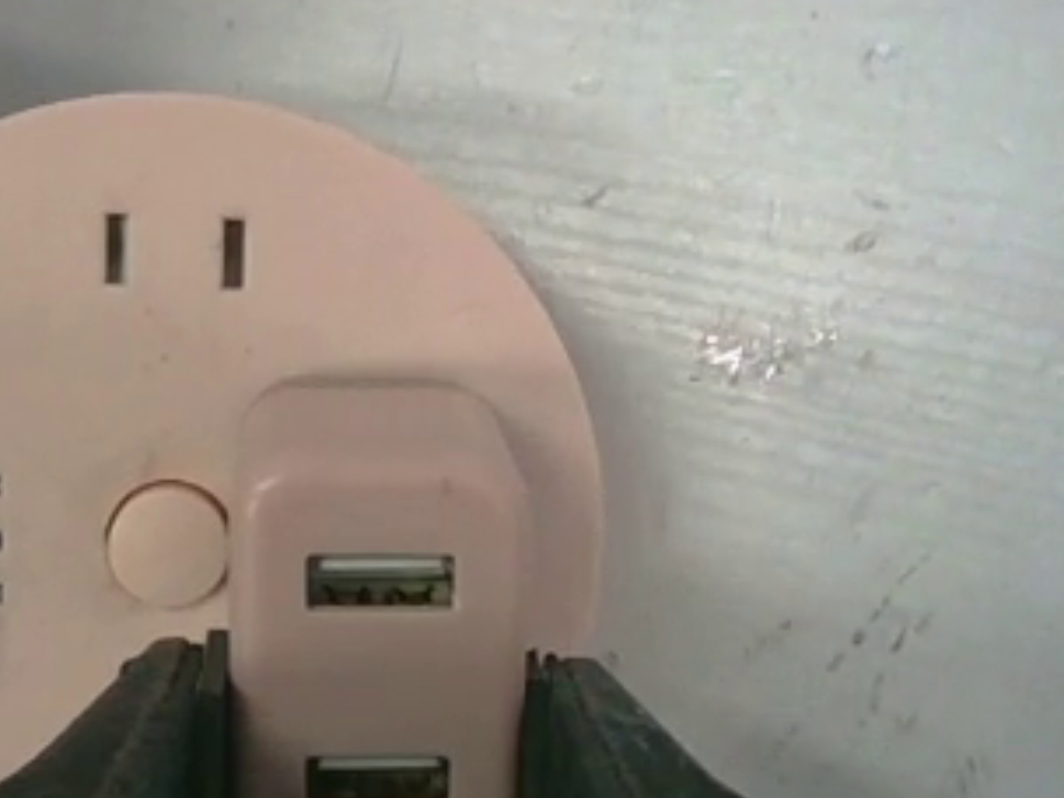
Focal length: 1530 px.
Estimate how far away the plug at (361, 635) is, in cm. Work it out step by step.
Real size ≈ 2.7 cm
Edge pixels: (232, 635), (526, 635)
Size in the image = 526 - 232 = 294 px
Distance from the camera = focal length × real size / size in the image = 1530 × 2.7 / 294 = 14.1 cm
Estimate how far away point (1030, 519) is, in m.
0.192
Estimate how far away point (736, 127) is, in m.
0.206
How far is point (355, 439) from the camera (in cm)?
14.4
